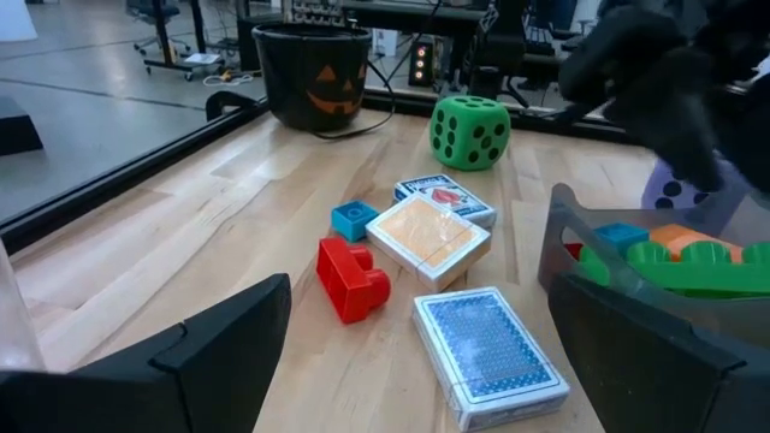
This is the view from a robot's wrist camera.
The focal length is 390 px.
Question: In terms of actual size, which is smaller: the red block located at (x=356, y=284) or the green die located at (x=472, y=119)?
[A] the green die
[B] the red block
Answer: [B] the red block

Question: If the orange block located at (x=675, y=236) stays put, does the green die located at (x=472, y=119) need a nudge closer to the camera or farther from the camera to meet it?
[A] closer
[B] farther
Answer: [A] closer

Question: In the displayed image, does the green die located at (x=472, y=119) lie down or up relative to the red block located at (x=356, y=284)?
[A] down
[B] up
Answer: [B] up

Question: select left or right: which way must the green block located at (x=702, y=277) move to be horizontally centred in the image?
[A] left
[B] right
Answer: [A] left

Question: State whether the blue block located at (x=354, y=214) lies to the right or left of the green block located at (x=702, y=277) as seen in the image.
[A] right
[B] left
Answer: [B] left

Question: If the robot picked up the blue block located at (x=354, y=214), which way would it have to carry it in the image to reach the red block located at (x=356, y=284), down or up?
[A] down
[B] up
Answer: [A] down

